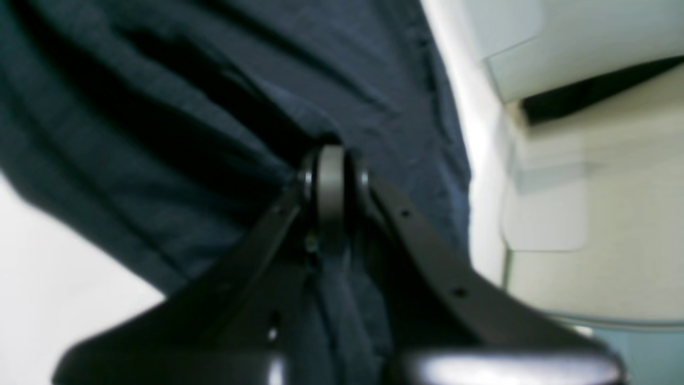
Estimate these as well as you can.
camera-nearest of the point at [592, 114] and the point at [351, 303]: The point at [351, 303]
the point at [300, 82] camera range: 21 centimeters
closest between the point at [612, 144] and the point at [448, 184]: The point at [448, 184]
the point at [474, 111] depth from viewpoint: 47 centimeters
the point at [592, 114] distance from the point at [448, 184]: 52 centimeters
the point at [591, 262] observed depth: 41 centimeters
